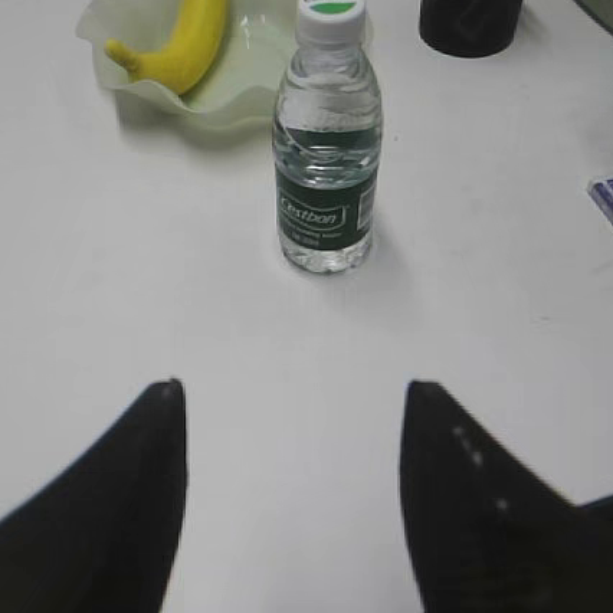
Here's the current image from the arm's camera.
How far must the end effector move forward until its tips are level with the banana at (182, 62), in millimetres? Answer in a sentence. The forward offset of the banana at (182, 62) from the gripper's fingertips along the gripper's axis is 427 mm.
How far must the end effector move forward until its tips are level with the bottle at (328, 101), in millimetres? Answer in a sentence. The forward offset of the bottle at (328, 101) from the gripper's fingertips along the gripper's axis is 241 mm.
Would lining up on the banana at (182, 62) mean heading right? no
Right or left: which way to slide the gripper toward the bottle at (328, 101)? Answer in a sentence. The lateral correction needed for the bottle at (328, 101) is to the right.
